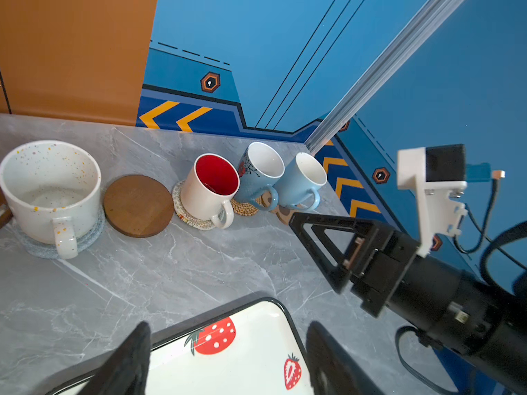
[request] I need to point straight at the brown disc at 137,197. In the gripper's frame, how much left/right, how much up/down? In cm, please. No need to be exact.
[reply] To line the gripper up with the brown disc at 137,197 in its own frame, it should move 15 centimetres left and 8 centimetres down.
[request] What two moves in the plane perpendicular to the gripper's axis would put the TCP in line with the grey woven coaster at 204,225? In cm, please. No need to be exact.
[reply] The gripper should go 4 centimetres left and 14 centimetres down.
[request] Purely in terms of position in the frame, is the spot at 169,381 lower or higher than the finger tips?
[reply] The spot at 169,381 is lower in the frame.
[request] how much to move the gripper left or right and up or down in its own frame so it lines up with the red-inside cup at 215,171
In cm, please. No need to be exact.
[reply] The alignment correction needed for the red-inside cup at 215,171 in the gripper frame is 2 centimetres left and 6 centimetres down.
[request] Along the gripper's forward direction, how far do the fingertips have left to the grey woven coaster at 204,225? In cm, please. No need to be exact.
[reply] About 30 centimetres along the axis.
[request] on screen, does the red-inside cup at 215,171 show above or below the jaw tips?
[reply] The red-inside cup at 215,171 appears above the jaw tips in the picture.
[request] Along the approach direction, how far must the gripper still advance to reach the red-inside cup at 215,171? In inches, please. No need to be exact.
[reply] Something like 14 inches.
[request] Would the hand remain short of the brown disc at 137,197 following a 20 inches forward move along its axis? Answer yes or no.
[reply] no
